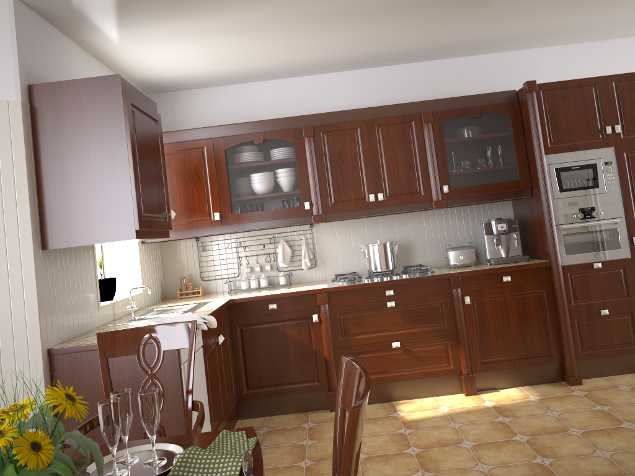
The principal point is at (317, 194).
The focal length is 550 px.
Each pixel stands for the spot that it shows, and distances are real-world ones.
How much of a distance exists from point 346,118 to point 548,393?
2248 mm

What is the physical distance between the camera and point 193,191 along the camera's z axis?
3885 millimetres

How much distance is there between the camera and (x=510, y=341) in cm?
367

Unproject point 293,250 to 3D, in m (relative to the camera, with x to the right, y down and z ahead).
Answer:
(-0.19, 0.44, 4.31)

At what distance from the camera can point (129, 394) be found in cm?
116

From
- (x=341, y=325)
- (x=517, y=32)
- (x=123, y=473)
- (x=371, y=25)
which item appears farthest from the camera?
(x=517, y=32)

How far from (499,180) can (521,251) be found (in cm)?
54

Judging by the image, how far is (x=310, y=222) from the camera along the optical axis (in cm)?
388

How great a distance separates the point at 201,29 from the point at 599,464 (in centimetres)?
301

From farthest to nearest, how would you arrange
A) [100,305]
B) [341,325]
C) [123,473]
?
[341,325] > [100,305] > [123,473]

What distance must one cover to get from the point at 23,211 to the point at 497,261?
2.94 m

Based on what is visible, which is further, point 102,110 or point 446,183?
point 446,183

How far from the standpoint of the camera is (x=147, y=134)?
2825mm

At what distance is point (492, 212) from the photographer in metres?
4.31

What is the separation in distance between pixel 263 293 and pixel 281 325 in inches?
9.9

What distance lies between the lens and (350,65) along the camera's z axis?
4.26m

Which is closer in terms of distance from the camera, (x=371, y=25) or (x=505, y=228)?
(x=371, y=25)

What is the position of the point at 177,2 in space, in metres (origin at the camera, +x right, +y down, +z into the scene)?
(-0.72, -0.98, 2.82)

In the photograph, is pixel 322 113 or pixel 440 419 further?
pixel 322 113

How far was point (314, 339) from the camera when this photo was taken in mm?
3688

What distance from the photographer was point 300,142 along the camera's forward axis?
390 centimetres

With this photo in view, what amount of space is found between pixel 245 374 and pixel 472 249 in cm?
181

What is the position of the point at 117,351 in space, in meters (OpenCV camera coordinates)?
(-0.68, 0.53, 1.85)
